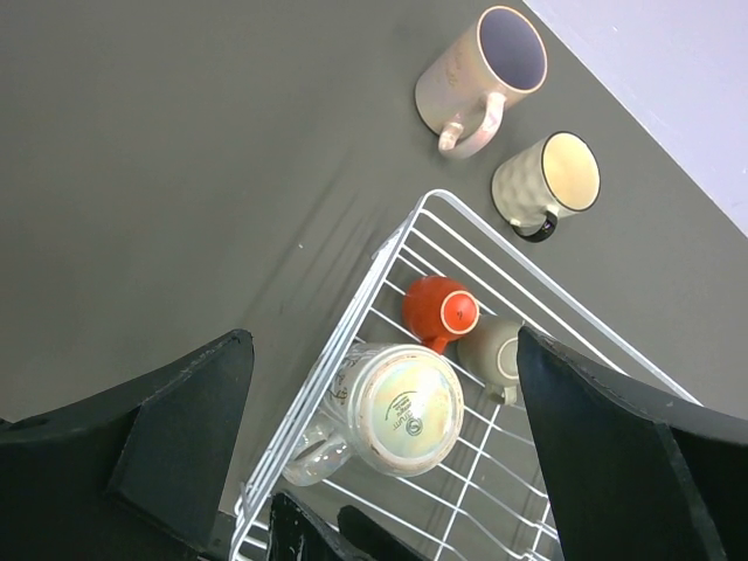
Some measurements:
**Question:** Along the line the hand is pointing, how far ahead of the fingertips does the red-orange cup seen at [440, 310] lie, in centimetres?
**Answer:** 15.3 cm

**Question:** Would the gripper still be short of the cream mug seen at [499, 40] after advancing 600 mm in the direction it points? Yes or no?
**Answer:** no

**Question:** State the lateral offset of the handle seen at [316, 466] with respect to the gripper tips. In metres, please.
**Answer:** left: 0.042 m

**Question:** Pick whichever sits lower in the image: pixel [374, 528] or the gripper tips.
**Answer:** pixel [374, 528]

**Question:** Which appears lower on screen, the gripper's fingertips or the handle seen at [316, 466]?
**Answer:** the handle seen at [316, 466]

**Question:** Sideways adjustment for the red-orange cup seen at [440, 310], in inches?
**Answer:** right: 1.9 in

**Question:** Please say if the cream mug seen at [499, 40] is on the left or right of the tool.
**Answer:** right

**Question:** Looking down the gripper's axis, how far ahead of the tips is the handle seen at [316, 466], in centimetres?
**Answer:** 1.6 cm

